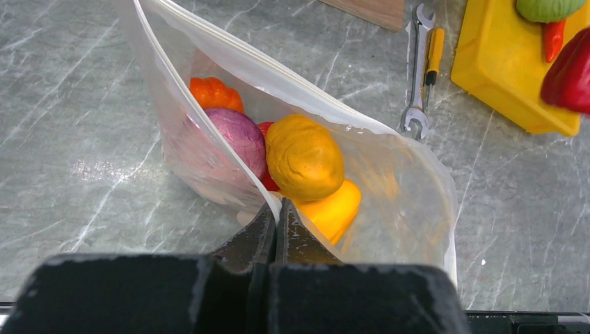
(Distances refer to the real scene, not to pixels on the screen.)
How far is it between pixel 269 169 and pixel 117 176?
17.5 cm

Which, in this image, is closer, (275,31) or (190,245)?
(190,245)

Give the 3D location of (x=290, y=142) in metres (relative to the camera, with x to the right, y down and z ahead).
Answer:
(-0.003, -0.019, 0.212)

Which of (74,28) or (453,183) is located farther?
(453,183)

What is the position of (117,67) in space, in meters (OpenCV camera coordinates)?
(-0.184, -0.106, 0.309)

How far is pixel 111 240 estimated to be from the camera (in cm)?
29.0

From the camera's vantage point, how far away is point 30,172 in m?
0.273

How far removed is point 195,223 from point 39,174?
0.149 meters

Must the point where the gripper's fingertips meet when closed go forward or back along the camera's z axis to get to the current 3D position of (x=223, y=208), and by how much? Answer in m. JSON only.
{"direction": "forward", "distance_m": 0.181}

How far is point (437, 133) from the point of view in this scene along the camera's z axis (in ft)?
1.522

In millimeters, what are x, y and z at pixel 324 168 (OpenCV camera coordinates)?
(21, 0, 207)

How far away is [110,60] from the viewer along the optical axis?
1.010 ft

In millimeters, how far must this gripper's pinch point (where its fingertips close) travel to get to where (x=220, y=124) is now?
101

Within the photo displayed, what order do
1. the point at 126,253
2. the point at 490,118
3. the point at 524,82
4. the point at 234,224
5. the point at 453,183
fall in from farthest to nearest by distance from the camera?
the point at 524,82, the point at 490,118, the point at 453,183, the point at 234,224, the point at 126,253

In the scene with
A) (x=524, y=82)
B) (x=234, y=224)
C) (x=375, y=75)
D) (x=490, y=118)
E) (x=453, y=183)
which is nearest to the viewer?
(x=234, y=224)

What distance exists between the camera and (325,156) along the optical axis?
0.680 feet

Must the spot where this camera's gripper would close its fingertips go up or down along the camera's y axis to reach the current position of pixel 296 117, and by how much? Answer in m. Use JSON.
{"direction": "up", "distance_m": 0.055}

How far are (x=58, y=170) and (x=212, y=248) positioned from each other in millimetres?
164

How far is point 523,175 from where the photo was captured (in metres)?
0.529

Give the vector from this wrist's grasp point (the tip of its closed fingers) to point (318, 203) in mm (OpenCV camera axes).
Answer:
(26, 11, 95)

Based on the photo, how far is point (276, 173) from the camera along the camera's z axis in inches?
8.54

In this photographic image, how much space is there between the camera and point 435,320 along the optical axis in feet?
0.098

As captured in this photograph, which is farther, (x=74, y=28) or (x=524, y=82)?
(x=524, y=82)

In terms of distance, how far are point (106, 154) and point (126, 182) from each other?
3.4 cm

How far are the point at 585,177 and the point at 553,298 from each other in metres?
0.260

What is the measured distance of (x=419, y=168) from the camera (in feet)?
1.438

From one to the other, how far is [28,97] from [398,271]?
0.366 m
